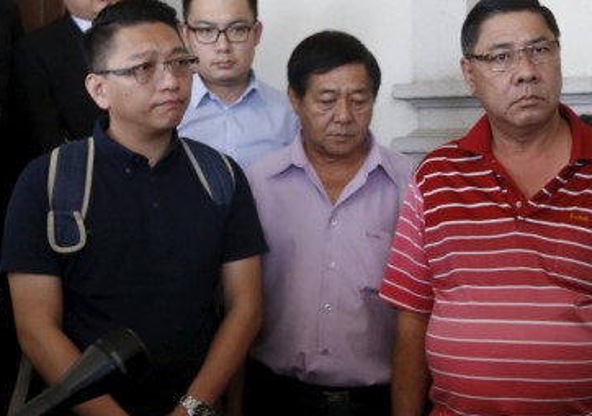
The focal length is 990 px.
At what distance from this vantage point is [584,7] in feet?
9.30

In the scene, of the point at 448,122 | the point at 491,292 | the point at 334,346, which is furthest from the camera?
the point at 448,122

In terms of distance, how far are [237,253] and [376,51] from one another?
1.31 meters

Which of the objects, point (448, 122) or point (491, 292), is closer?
point (491, 292)

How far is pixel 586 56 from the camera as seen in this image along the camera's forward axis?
2831 millimetres

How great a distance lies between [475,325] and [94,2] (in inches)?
79.1

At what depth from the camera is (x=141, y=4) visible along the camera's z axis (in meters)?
2.30

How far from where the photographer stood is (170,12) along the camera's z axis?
2.35 metres

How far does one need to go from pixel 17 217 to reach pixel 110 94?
0.34 metres

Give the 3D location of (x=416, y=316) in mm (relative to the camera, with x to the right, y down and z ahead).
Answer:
(253, 230, 2081)

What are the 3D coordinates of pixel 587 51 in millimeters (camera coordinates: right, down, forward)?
(857, -461, 2828)

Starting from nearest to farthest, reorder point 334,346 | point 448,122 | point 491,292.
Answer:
point 491,292 < point 334,346 < point 448,122

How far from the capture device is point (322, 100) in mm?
2496

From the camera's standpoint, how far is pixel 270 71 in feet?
12.1

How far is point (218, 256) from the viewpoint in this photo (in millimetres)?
2244

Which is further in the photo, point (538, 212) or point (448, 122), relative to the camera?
point (448, 122)

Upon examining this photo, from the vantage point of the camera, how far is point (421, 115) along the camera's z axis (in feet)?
10.3

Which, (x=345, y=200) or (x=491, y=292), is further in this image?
(x=345, y=200)

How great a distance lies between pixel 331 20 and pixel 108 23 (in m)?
1.33

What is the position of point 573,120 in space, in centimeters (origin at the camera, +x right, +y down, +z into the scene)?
(59, -19, 205)

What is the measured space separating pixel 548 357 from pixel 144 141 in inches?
39.1

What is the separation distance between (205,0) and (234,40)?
14cm

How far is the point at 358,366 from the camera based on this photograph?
2394mm
